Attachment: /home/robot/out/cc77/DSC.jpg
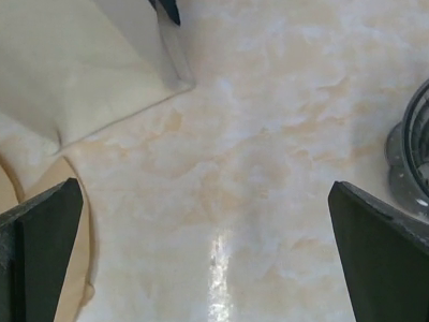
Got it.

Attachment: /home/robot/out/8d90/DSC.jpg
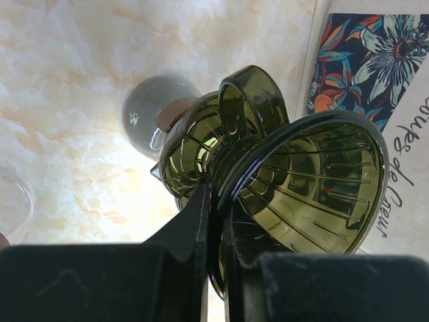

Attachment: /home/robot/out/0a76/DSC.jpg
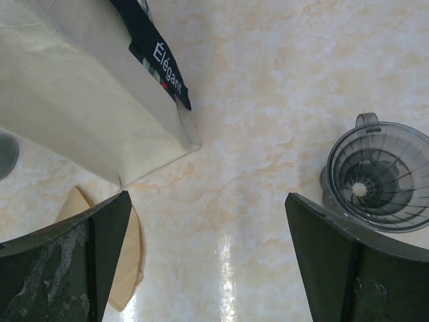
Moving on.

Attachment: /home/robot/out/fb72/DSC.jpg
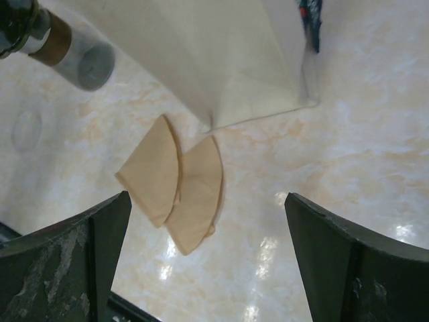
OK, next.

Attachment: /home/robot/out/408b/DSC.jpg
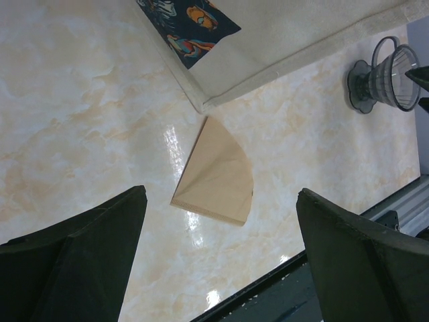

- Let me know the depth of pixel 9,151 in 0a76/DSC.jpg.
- about 0.443 metres
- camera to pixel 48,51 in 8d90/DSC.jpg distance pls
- about 0.243 metres
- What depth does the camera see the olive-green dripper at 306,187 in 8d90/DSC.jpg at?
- about 0.175 metres
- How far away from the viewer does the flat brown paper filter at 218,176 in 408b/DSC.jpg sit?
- about 0.335 metres
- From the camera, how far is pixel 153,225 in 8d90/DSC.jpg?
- about 0.357 metres
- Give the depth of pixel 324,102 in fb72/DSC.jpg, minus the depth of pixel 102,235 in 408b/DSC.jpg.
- 0.196 metres
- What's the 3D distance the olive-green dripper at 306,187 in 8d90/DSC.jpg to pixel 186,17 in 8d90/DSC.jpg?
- about 0.211 metres
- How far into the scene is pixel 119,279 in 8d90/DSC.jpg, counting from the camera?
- about 0.032 metres
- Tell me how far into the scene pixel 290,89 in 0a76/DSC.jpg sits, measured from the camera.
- about 0.374 metres
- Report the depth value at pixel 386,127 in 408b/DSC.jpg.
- about 0.537 metres
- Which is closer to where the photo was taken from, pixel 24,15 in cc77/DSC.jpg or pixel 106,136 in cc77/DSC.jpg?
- pixel 24,15 in cc77/DSC.jpg
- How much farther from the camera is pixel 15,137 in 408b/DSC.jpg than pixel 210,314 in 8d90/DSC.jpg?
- 0.150 metres
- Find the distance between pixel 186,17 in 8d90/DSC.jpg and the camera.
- about 0.284 metres
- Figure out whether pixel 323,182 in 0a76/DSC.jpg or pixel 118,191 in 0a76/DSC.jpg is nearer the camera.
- pixel 323,182 in 0a76/DSC.jpg
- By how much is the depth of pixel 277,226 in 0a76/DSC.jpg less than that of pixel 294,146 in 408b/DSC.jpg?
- 0.081 metres
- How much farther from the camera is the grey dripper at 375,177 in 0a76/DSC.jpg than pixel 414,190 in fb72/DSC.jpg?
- 0.051 metres
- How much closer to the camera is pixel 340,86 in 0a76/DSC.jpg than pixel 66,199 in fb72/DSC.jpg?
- 0.069 metres
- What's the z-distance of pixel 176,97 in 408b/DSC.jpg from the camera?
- about 0.307 metres
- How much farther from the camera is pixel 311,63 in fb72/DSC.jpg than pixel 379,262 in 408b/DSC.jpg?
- 0.228 metres
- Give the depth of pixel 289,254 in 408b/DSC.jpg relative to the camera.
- about 0.410 metres
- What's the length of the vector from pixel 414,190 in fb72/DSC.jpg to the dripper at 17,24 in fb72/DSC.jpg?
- about 0.472 metres
